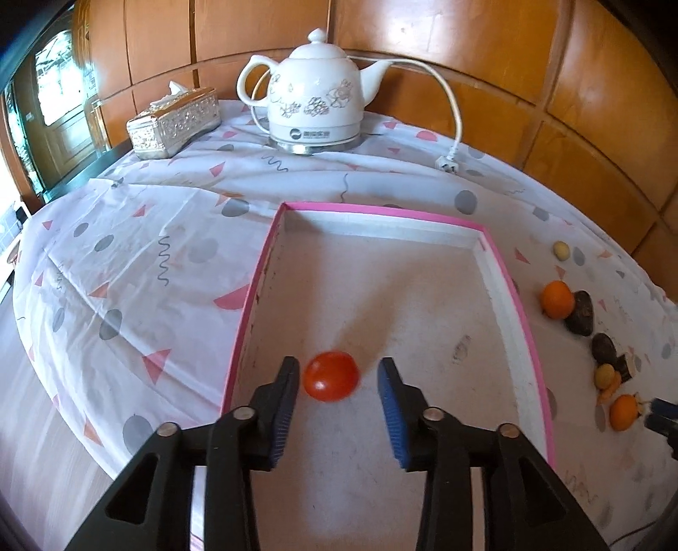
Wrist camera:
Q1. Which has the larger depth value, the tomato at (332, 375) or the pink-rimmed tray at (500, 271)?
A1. the pink-rimmed tray

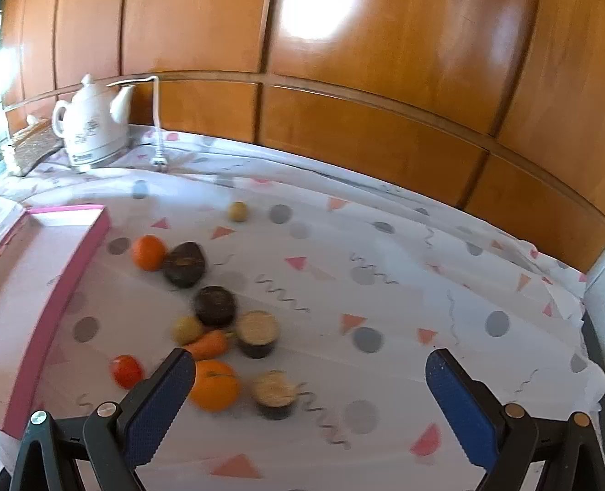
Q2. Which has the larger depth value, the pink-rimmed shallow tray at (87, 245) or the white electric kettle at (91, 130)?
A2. the white electric kettle

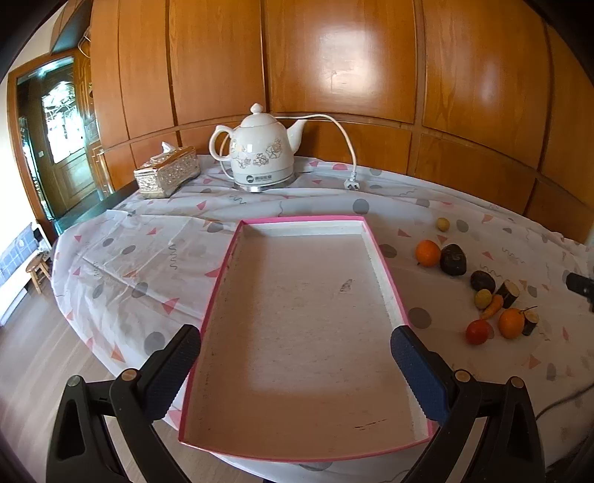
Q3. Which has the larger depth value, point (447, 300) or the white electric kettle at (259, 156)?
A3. the white electric kettle at (259, 156)

